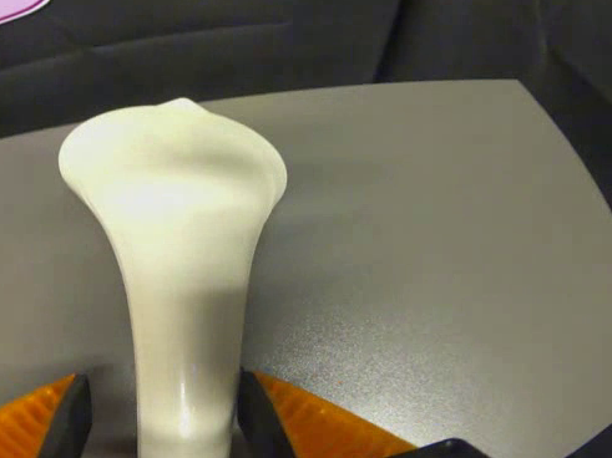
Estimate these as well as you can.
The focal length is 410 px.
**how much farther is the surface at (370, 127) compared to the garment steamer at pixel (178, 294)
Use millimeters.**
95 millimetres

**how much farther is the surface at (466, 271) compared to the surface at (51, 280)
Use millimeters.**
34 millimetres

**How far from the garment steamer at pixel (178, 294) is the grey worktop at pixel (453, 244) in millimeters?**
151 millimetres

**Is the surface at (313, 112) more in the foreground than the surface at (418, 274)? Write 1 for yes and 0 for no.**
0

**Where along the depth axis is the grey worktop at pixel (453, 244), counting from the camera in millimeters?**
222 millimetres

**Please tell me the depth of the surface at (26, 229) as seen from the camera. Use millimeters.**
191 millimetres

